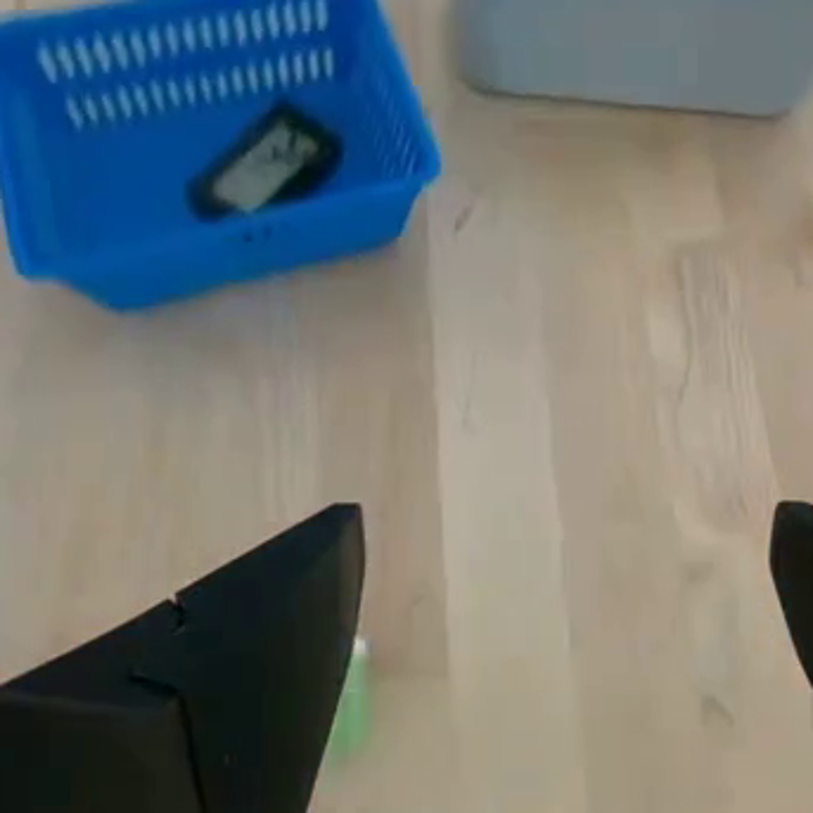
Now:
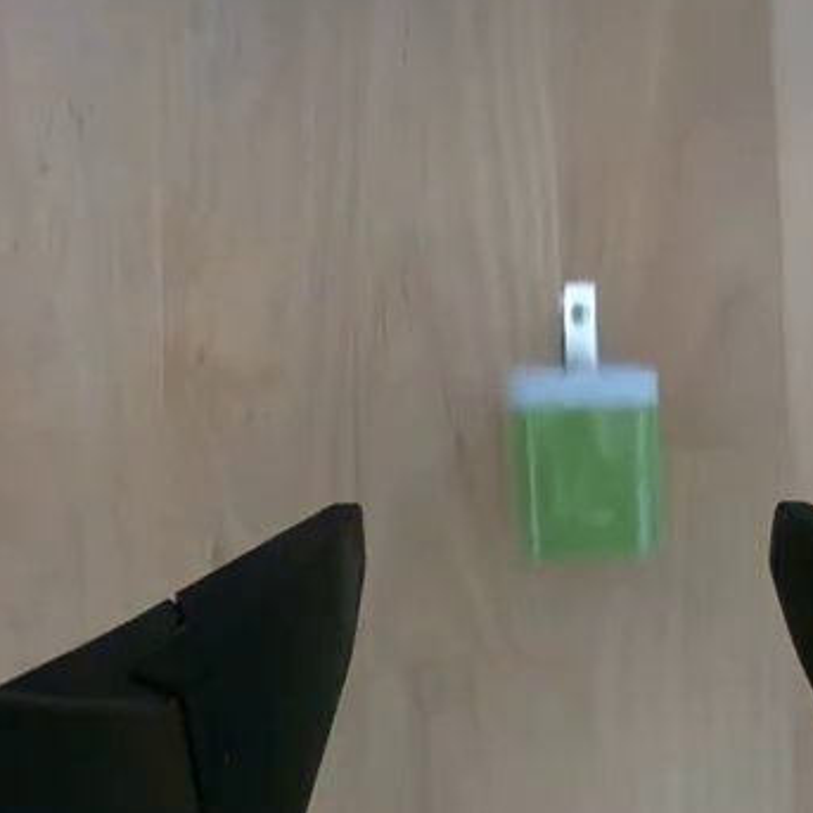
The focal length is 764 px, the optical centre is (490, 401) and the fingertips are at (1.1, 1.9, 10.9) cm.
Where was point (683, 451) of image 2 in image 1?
[385, 680]
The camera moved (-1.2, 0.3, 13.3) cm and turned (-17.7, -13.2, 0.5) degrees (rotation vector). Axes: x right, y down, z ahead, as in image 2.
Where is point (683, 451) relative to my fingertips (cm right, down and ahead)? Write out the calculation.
In image 1: (385, 680)
Lens distortion: small
With the camera's turn undone = (385, 680) rotated by (17.7, 13.2, -0.5) degrees = (566, 431)
Parallax in x = 566 − 683 = -117 px
Pixels from centre = 566 − 490 = 76 px
Depth = (focal length × move right − pixels from centre × move ahead) / parallax = (764 × (-1.2) − 76 × 13.3) / (-117) = (-916.8 − 1010.8) / (-117) = -1927.6 / (-117) = 16.5 cm
Right of the camera = (x − centre x) × depth / focal length = (683 − 490) × 16.5 / 764 = 4.2 cm
Down from the camera = (y − centre y) × depth / focal length = (451 − 401) × 16.5 / 764 = 1.1 cm
From the fingertips = (right, down, depth) − fingertips = (4.2, 1.1, 16.5) − (1.1, 1.9, 10.9) = (3.1, -0.8, 5.6) cm
Between the fingers? no
